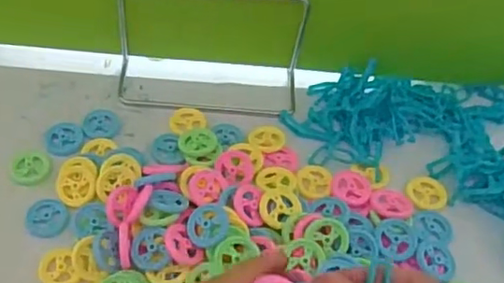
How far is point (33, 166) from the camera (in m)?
0.440
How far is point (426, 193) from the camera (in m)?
0.441
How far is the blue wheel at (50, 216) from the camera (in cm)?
41.4
